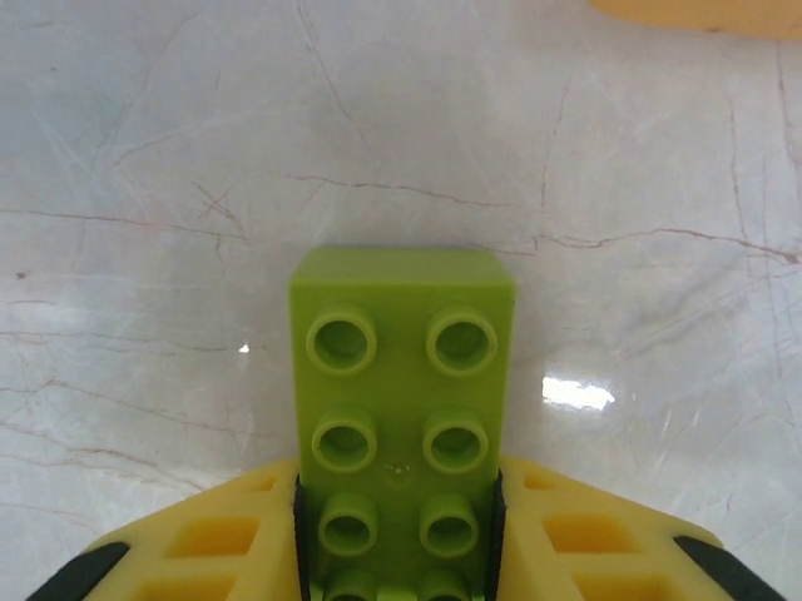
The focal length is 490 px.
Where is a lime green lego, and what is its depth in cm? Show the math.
Location: (402, 331)
Opposite edges: (297, 423), (501, 423)
Size in pixels = 501 − 297 = 204 px
Real size ≈ 3.1 cm
Depth = focal length × real size ÷ size in pixels = 490 × 3.1 ÷ 204 = 7.4 cm
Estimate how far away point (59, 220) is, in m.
0.085
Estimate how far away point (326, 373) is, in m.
0.072
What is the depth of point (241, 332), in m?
0.092
